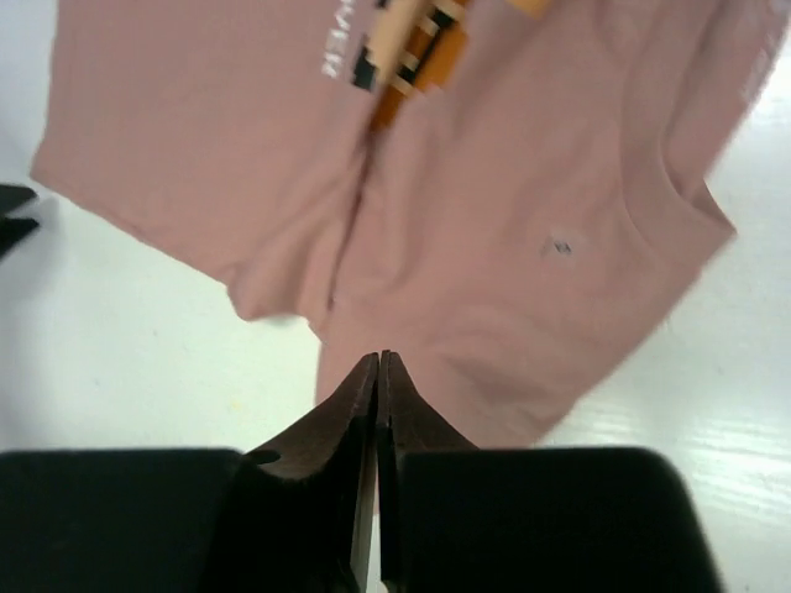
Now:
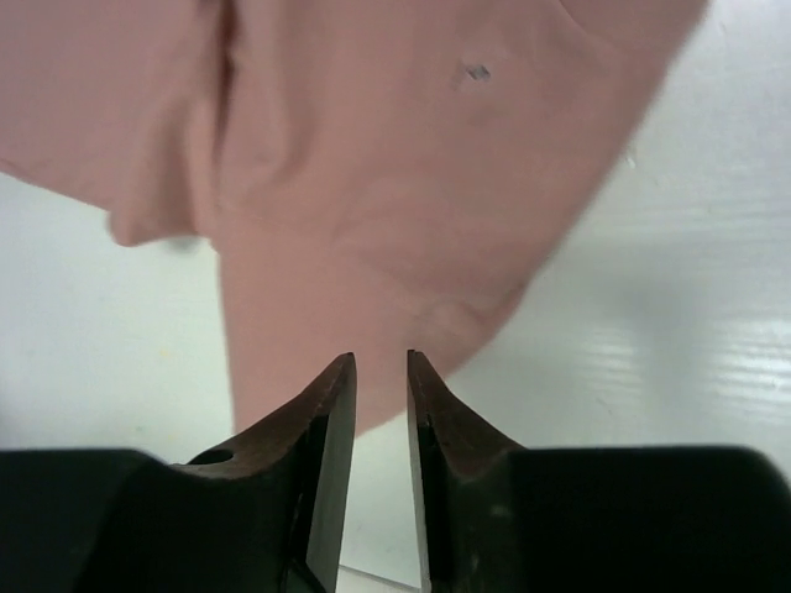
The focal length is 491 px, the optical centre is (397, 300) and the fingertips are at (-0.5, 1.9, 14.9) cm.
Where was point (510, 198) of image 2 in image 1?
[573, 339]
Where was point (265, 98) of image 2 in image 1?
[387, 228]
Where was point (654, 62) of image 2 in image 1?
[690, 272]
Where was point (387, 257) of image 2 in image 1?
[470, 366]
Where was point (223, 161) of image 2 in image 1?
[341, 267]
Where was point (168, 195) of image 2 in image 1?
[290, 286]
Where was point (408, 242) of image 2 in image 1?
[488, 357]
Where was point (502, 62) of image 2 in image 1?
[581, 245]
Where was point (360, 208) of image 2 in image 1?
[452, 324]
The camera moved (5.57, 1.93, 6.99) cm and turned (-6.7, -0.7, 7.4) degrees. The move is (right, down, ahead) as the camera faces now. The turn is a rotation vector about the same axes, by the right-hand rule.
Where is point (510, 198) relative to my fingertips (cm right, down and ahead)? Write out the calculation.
Match in image 1: (573, 339)
Lens distortion: small
Without the rotation = (573, 339) rotated by (6.7, 0.7, -7.4) degrees = (580, 258)
Disparity in x = 580 − 510 = 70 px
Pixels from centre = 580 − 397 = 183 px
Depth = (focal length × move right − pixels from centre × move ahead) ÷ disparity = (491 × 5.57 − 183 × 6.99) ÷ 70 = (2734.87 − 1279.17) ÷ 70 = 1455.7 ÷ 70 = 20.8 cm
Right of the camera = (x − centre x) × depth ÷ focal length = (510 − 397) × 20.8 ÷ 491 = 4.8 cm
Down from the camera = (y − centre y) × depth ÷ focal length = (198 − 300) × 20.8 ÷ 491 = -4.3 cm
From the fingertips = (right, down, depth) − fingertips = (4.8, -4.3, 20.8) − (-0.5, 1.9, 14.9) = (5.3, -6.2, 5.9) cm
Between the fingers? no
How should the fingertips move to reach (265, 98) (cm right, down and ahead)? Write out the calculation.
Match in image 1: (387, 228)
Lens distortion: small
Without the rotation = (387, 228) rotated by (6.7, 0.7, -7.4) degrees = (380, 170)
Disparity in x = 380 − 265 = 115 px
Pixels from centre = 380 − 397 = -17 px
Depth = (focal length × move right − pixels from centre × move ahead) ÷ disparity = (491 × 5.57 − (-17) × 6.99) ÷ 115 = (2734.87 − (-118.83)) ÷ 115 = 2853.7 ÷ 115 = 24.8 cm
Right of the camera ≈ -6.8 cm
Down from the camera ≈ -10.3 cm
From the fingertips = (right, down, depth) − fingertips = (-6.8, -10.3, 24.8) − (-0.5, 1.9, 14.9) = (-6.3, -12.2, 9.9) cm
Between the fingers? no
